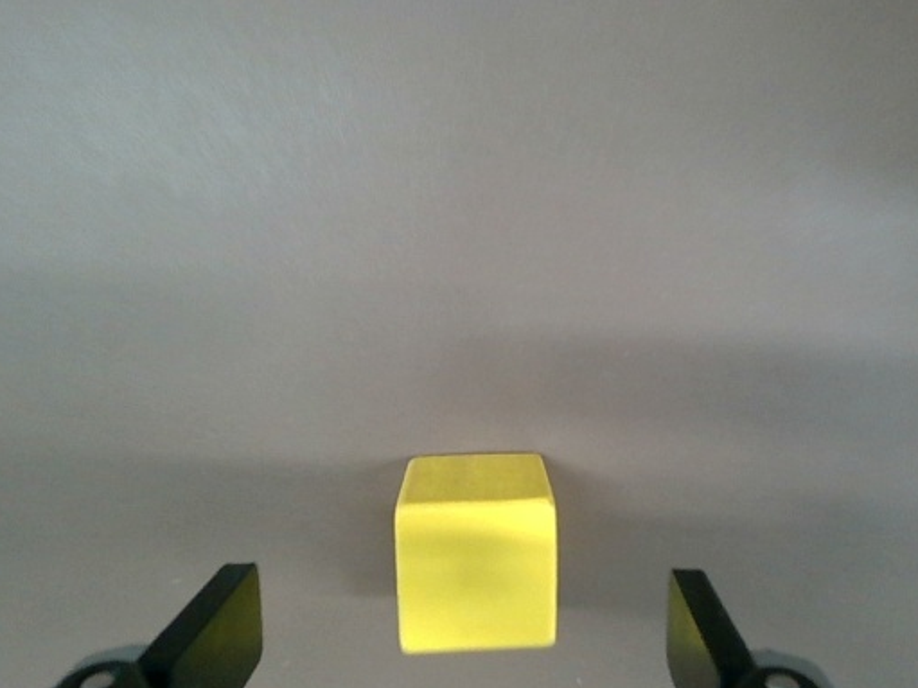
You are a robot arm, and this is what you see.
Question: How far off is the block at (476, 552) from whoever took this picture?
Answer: Roughly 0.208 meters from the viewpoint.

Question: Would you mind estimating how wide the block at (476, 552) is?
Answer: 0.048 meters wide.

